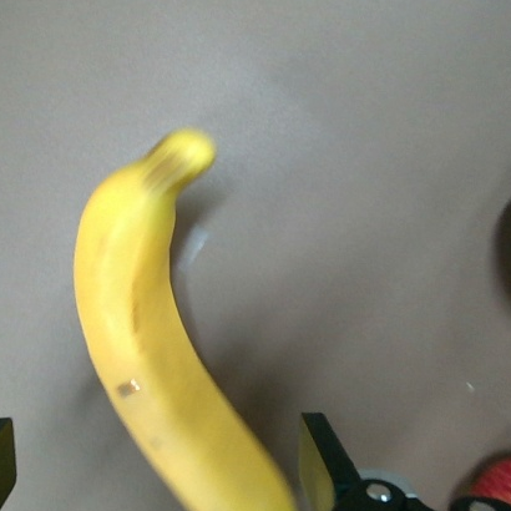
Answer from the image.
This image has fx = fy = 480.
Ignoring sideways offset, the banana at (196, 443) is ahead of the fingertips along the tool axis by 2.3 cm.
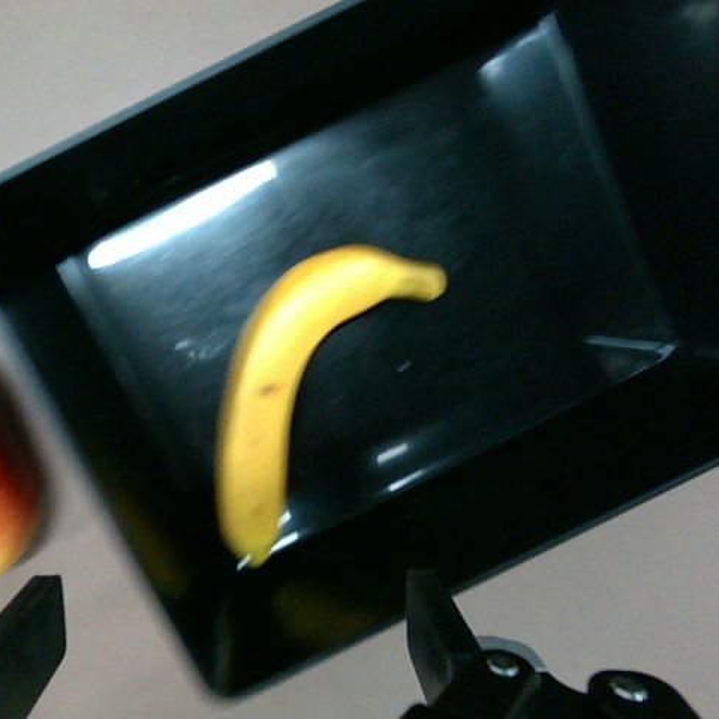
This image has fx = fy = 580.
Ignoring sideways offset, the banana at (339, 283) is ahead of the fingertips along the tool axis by 14.0 cm.
